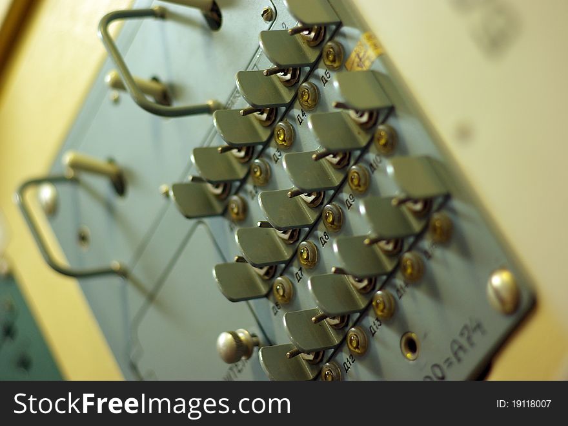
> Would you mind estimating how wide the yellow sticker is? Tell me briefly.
Looks like 0.3 in.
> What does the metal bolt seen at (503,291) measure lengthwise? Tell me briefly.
0.5 in, roughly.
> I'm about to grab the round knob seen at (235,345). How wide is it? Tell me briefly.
It's about 0.4 in across.
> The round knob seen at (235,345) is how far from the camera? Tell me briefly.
Maybe 16.0 in.
